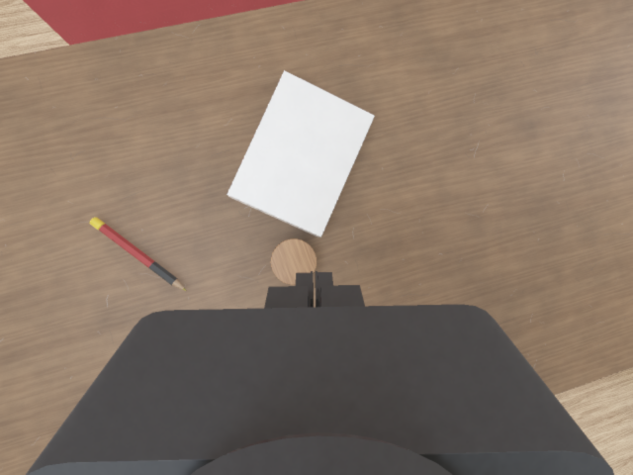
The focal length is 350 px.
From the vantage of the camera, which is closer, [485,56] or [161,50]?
[161,50]

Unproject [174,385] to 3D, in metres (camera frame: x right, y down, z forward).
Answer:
(-0.035, 0.037, 0.088)

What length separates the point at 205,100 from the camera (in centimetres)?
39.7

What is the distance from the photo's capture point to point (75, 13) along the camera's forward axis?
767 millimetres

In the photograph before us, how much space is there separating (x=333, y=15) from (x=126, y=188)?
1.023ft

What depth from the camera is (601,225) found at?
1.485ft

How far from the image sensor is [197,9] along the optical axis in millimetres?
854

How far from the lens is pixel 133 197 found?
387 mm

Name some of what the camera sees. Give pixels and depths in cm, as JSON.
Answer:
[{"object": "cylinder", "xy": [292, 259], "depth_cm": 38.0}, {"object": "box", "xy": [301, 154], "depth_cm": 38.2}, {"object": "pencil", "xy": [135, 252], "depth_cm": 37.8}]

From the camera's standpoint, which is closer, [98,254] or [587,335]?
[98,254]

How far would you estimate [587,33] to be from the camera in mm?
453

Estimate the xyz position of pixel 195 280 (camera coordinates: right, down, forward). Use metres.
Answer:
(-0.136, 0.048, 0.393)

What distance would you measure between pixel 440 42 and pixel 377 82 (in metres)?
0.096

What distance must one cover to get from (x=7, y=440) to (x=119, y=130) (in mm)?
349

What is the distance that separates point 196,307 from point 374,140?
282 mm

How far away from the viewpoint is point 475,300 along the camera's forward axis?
43.1 cm

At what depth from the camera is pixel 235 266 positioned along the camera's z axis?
15.70 inches
